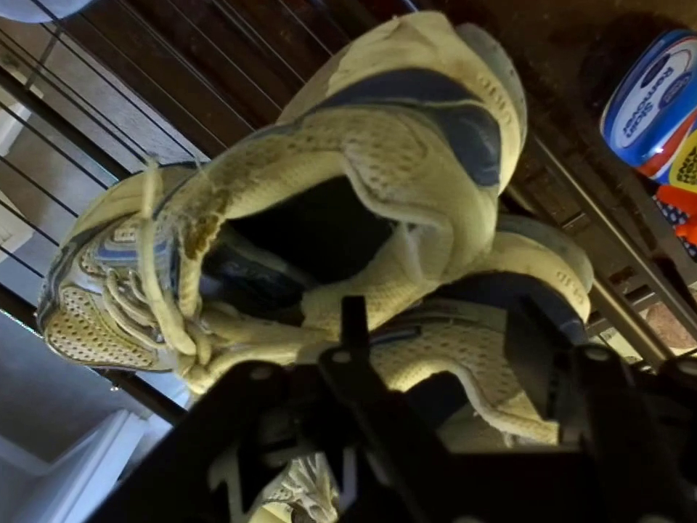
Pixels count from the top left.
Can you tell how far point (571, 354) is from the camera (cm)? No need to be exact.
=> Maybe 13 centimetres.
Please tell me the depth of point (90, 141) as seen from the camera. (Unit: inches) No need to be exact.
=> Maybe 19 inches.
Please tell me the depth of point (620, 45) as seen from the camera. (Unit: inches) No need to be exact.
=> It's 19 inches away.
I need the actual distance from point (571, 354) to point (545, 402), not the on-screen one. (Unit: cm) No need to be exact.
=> That's roughly 2 centimetres.
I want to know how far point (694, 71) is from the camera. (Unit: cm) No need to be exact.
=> 41 centimetres.
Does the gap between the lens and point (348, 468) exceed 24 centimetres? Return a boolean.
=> False
